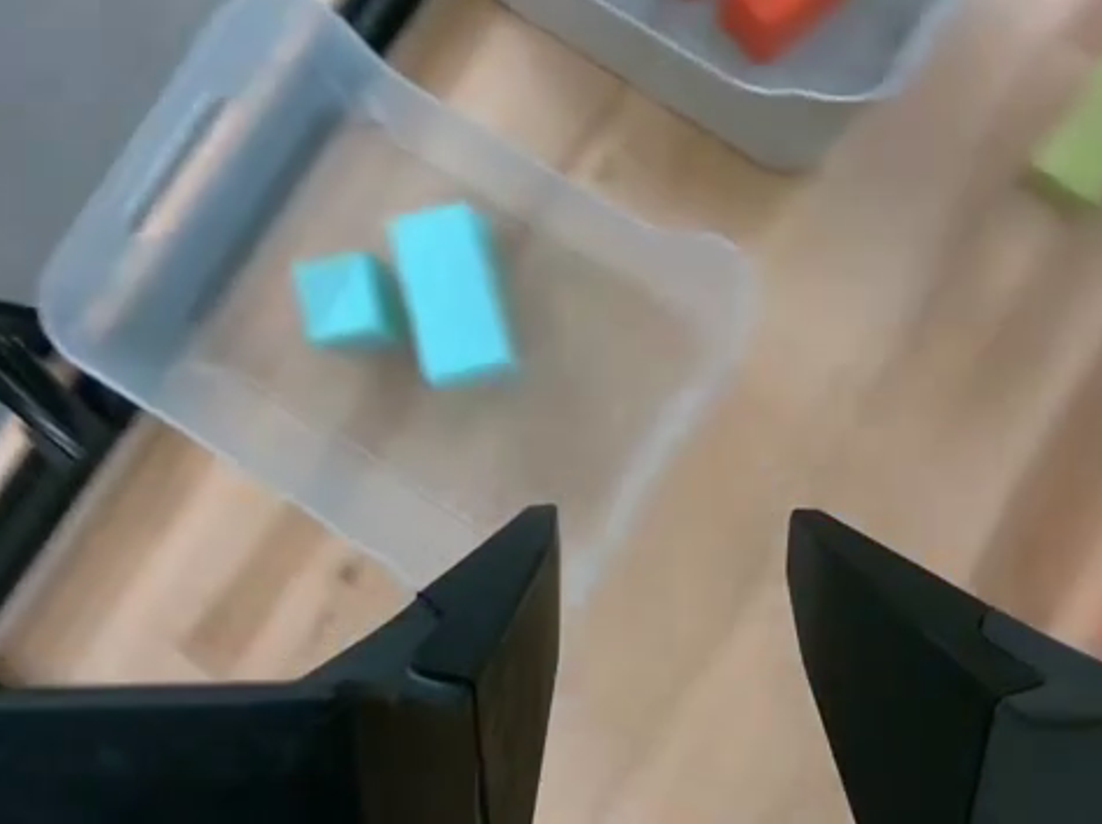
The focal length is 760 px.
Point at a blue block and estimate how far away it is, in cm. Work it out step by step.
Location: (439, 236)
Edge pixels: (432, 207), (474, 379)
Size in pixels = sqrt((474 - 432)^2 + (379 - 207)^2) = 177 px
True size: about 6.2 cm
Depth = focal length * true size / size in pixels = 760 * 6.2 / 177 = 26.6 cm
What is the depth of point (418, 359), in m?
0.306
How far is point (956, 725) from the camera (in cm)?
6.4
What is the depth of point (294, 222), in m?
0.310
